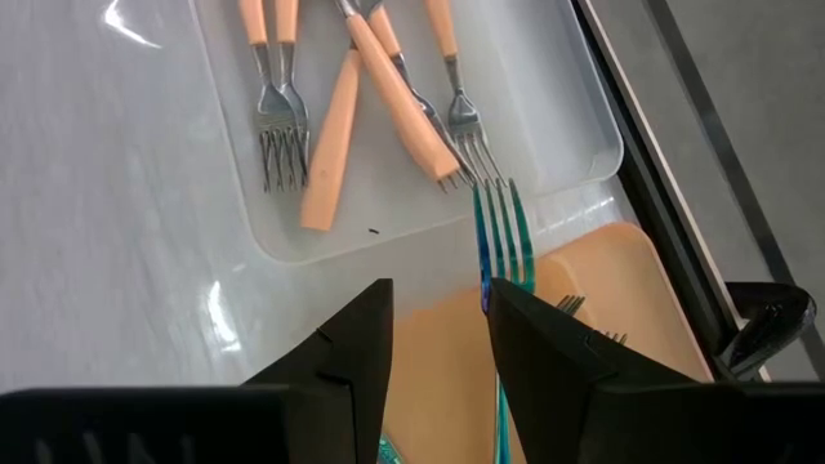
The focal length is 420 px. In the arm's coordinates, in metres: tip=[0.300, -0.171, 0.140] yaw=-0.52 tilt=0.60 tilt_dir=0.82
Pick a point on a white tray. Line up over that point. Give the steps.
White tray: pixel (426, 224)
Where the gripper would land: (392, 316)
Error right in the picture ≈ 0.019 m
Error up in the picture ≈ 0.055 m
Picture right, in the arm's axes = (cos(yaw), sin(yaw)) = (cos(-0.52), sin(-0.52)) = (0.868, -0.497)
Picture up, in the arm's axes = (-sin(yaw), cos(yaw)) = (0.497, 0.868)
Move = error right · picture right + error up · picture up = 0.019 · (0.868, -0.497) + 0.055 · (0.497, 0.868) = (0.044, 0.038) m
Goal = tip + move = (0.300, -0.171) + (0.044, 0.038) = (0.344, -0.133) m
Distance to move = √(0.044² + 0.038²) = 0.058 m
Lined up before moving (within 0.02 m)? 0.058 ≥ 0.02, so no
